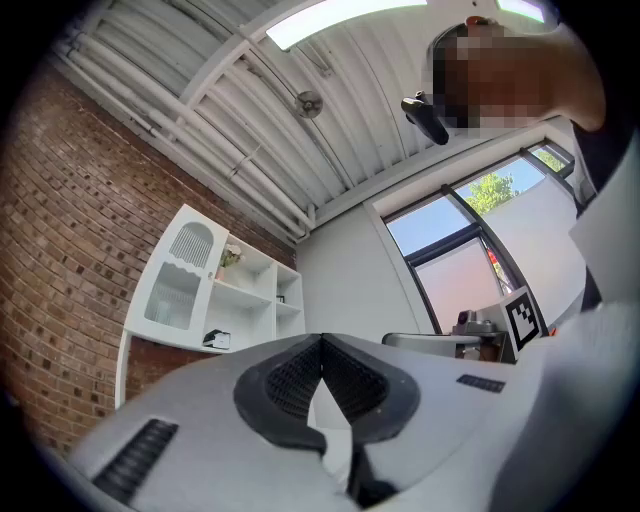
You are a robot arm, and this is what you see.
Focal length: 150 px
What's the z-distance of the pack located at (215, 340) from the camera (centimetres)?

~55 cm

What's the z-distance of the surface at (460, 269) from the camera (centimetres)?

~107 cm

What's the z-distance of the surface at (321, 165) from the camera (centimetres)?

~171 cm

What's the z-distance of the surface at (420, 159) from the camera (centimetres)?

~154 cm

What's the z-distance of the surface at (451, 185) from the camera (centimetres)?

~162 cm

What's the z-distance of the surface at (383, 347) from the camera (centimetres)?

~8 cm

